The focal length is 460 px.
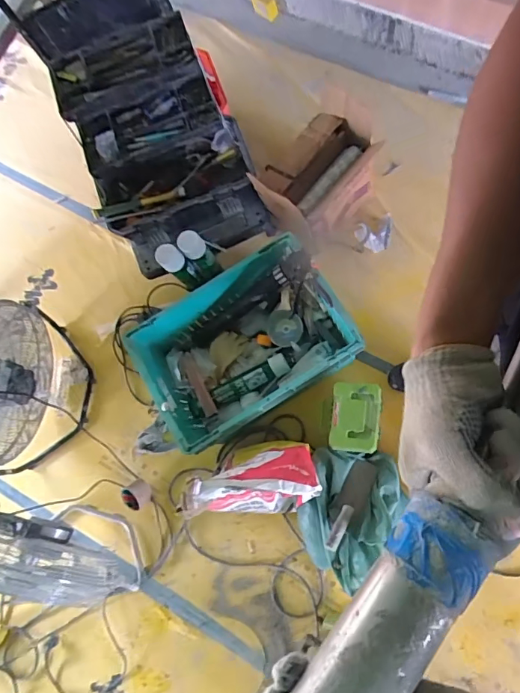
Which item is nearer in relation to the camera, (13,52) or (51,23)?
(51,23)

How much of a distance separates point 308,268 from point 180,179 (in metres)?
0.546

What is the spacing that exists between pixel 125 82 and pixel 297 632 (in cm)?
167.4

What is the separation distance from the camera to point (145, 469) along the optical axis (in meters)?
1.570

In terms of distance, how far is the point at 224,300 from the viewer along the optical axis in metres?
1.490

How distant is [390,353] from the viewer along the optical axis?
1612 mm

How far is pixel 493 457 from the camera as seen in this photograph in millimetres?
288

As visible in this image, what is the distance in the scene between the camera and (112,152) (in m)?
1.531

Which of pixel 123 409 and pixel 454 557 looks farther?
pixel 123 409

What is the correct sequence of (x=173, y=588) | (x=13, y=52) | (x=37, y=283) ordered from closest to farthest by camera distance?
(x=173, y=588), (x=37, y=283), (x=13, y=52)

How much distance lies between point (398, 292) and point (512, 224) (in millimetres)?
1269

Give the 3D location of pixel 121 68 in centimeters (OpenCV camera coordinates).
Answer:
(-37.1, -79.5, 151.5)

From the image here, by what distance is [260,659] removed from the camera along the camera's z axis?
129.0 centimetres

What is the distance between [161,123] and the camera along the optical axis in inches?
59.47

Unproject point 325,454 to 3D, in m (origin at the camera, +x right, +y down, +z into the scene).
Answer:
(0.198, 0.313, 1.268)

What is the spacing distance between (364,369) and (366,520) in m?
0.474

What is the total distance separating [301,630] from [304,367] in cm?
79.3

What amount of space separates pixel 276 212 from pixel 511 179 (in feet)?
3.861

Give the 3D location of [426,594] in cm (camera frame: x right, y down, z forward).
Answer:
(10.0, 14.8, 24.8)

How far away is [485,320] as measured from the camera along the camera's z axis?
0.342 m

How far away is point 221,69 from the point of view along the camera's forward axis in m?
2.249

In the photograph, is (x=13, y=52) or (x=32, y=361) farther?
(x=13, y=52)

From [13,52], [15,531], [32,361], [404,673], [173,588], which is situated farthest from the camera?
[13,52]
